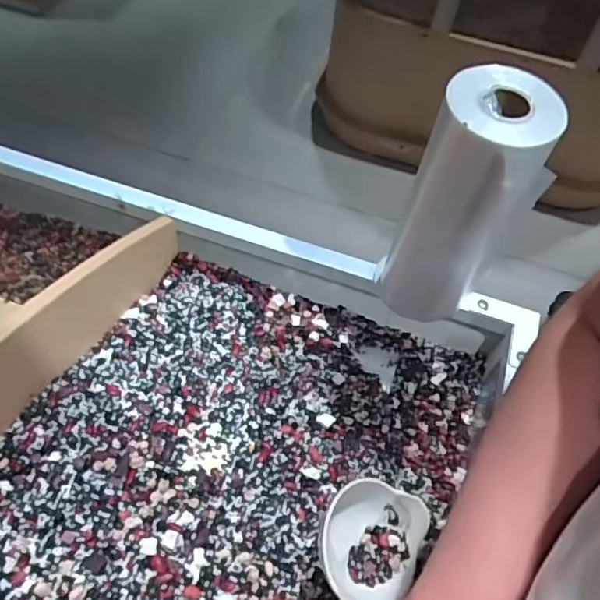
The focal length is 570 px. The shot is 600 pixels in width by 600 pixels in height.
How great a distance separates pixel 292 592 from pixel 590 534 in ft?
0.874

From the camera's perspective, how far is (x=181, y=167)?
178.1 centimetres

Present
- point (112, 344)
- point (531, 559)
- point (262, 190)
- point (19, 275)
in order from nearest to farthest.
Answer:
point (531, 559) < point (112, 344) < point (19, 275) < point (262, 190)

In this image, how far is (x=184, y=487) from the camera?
50.7cm

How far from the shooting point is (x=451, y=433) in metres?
0.658

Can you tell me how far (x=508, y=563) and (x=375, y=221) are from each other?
4.684 ft

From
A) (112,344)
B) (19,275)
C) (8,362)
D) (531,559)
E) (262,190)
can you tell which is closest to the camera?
(531,559)

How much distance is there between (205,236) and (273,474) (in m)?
0.292

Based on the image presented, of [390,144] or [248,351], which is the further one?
[390,144]

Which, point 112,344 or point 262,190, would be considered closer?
point 112,344

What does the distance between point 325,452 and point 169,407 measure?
16.0 cm

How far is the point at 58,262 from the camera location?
2.335 feet

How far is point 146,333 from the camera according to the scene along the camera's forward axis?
2.045 ft

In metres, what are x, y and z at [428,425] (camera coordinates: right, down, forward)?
(0.150, 0.146, 0.660)

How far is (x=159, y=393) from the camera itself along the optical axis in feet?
1.874

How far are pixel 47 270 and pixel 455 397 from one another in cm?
52.5

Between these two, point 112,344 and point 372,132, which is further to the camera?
point 372,132

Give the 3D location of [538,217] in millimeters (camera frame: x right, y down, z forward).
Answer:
(741, -256, 1764)

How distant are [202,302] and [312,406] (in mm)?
182

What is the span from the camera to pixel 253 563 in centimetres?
46.8

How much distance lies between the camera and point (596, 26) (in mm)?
1693

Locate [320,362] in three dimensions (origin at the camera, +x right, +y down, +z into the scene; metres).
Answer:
(0.024, 0.073, 0.658)

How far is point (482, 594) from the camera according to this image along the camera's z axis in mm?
347
